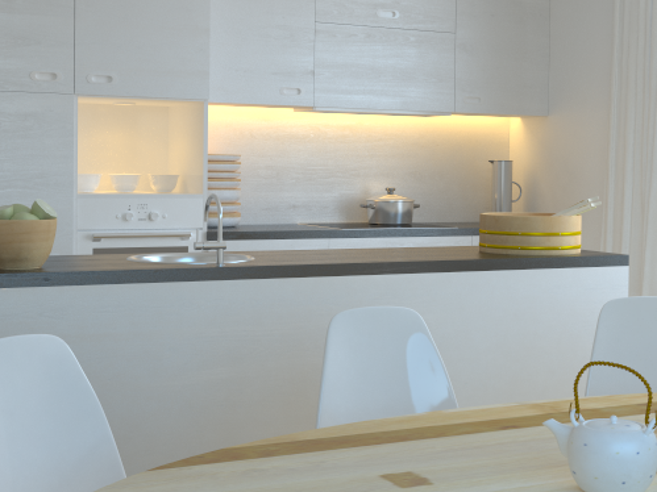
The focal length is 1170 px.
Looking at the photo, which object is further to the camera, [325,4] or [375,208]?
[375,208]

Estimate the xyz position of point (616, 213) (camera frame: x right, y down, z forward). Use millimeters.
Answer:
(1428, -159, 5680)

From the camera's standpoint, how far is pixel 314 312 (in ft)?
11.9

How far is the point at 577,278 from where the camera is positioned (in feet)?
13.2

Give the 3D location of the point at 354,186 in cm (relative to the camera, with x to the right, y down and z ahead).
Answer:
(14, -32, 630)

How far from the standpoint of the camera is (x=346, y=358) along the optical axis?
2890 mm

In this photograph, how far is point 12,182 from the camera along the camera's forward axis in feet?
16.4

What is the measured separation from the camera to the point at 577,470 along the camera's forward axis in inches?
73.3

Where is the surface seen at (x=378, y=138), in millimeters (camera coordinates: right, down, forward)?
(274, -586, 6342)

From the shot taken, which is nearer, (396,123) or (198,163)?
(198,163)

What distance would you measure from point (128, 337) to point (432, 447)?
1438mm

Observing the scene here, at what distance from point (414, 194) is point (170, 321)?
10.5 feet

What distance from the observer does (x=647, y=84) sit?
543cm

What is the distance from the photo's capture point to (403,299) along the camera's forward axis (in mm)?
3759

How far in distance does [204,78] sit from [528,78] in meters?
1.90

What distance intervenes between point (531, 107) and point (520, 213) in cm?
198

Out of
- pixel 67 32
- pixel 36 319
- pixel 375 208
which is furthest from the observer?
pixel 375 208

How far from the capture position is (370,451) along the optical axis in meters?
2.16

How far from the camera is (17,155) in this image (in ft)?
16.4

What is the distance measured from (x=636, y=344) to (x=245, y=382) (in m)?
1.17

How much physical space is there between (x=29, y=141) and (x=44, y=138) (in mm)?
60

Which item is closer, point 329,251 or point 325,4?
point 329,251

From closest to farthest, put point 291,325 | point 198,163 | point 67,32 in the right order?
point 291,325 → point 67,32 → point 198,163
